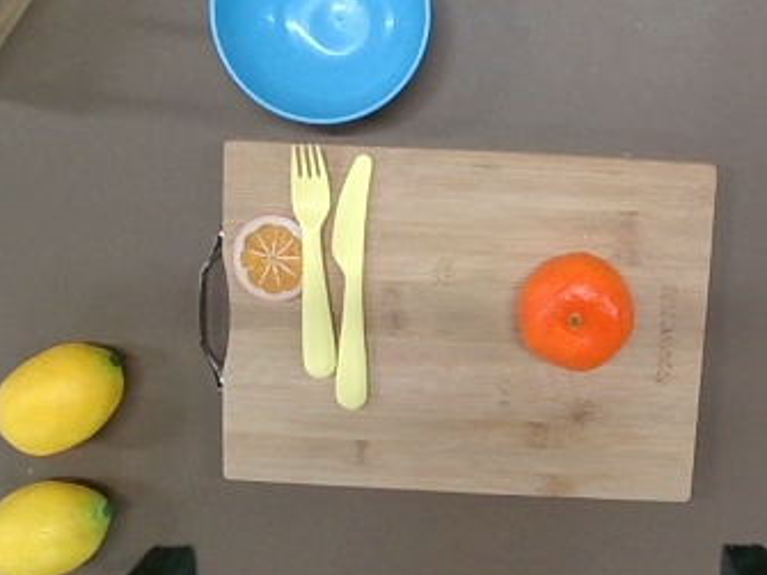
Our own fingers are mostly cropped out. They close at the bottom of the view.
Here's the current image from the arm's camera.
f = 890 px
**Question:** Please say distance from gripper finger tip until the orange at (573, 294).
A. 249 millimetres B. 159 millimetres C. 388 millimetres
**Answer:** C

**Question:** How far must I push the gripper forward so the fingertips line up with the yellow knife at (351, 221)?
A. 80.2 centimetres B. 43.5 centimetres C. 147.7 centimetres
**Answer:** B

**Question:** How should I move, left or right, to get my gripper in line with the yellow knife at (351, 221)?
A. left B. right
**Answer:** A

